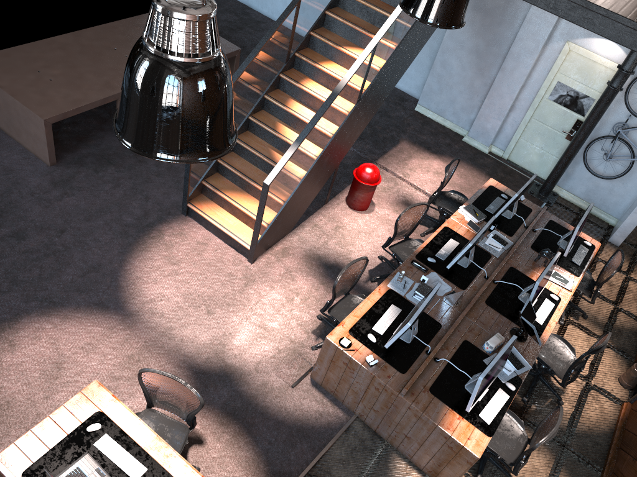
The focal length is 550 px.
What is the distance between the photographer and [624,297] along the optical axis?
8008 mm

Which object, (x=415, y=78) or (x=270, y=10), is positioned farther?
(x=270, y=10)

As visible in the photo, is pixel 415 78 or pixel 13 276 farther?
pixel 415 78

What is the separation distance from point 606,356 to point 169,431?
5.52 m

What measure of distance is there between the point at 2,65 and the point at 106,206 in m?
2.46

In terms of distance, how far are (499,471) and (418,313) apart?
77.2 inches

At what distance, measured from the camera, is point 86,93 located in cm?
730

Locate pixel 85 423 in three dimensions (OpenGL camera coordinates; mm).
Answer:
(-1798, -1433, -4259)

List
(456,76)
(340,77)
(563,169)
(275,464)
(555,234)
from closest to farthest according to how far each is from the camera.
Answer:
(275,464)
(340,77)
(555,234)
(563,169)
(456,76)

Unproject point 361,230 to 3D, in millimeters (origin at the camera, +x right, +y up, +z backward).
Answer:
(605, 109, -7726)

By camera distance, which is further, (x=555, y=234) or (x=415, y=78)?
(x=415, y=78)

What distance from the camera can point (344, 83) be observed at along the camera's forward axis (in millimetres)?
6123

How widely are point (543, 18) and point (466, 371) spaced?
5904mm

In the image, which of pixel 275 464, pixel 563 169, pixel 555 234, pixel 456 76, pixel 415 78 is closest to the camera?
pixel 275 464

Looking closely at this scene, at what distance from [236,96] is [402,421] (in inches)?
162

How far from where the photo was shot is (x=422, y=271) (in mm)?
6346

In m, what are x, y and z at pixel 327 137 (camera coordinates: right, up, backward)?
(0.11, 1.22, -6.63)

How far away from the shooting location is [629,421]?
6219 millimetres

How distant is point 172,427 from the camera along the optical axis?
4.69m

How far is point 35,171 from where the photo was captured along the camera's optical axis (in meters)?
7.10

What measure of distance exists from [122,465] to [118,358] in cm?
161

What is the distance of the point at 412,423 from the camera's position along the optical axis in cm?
517

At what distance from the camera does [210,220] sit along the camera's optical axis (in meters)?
6.90
